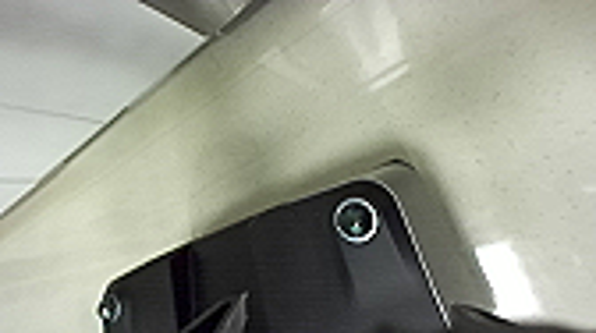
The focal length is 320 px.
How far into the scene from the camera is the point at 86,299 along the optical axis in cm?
115.9

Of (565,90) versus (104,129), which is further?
(104,129)

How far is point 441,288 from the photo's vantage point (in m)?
0.361

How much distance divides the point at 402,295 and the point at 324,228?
0.123 meters

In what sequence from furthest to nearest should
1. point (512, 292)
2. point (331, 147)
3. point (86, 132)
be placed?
point (86, 132), point (331, 147), point (512, 292)

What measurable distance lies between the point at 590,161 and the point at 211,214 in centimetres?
81.7

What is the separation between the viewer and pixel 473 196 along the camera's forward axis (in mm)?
580

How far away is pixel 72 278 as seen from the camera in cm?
121.2

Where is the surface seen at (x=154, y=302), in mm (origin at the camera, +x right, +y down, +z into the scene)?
(-256, 246, 574)

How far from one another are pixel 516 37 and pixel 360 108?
1.010 ft

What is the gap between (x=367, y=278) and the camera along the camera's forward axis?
1.265 ft

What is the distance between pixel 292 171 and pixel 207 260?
29.3 centimetres

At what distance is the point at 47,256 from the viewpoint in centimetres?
131.4

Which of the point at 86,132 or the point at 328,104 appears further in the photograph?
the point at 86,132

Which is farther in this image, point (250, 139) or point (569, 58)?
point (250, 139)

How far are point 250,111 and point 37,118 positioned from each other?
0.636 meters

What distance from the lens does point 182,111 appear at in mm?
977

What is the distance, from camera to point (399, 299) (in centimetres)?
36.3

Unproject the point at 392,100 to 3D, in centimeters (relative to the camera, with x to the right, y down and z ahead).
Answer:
(20.0, -13.9, 67.8)

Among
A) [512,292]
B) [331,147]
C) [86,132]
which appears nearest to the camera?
[512,292]

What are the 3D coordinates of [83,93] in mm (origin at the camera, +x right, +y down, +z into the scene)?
(-597, -203, 894)

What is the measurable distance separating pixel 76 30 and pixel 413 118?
2.499 feet

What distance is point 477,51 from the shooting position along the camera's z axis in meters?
0.609
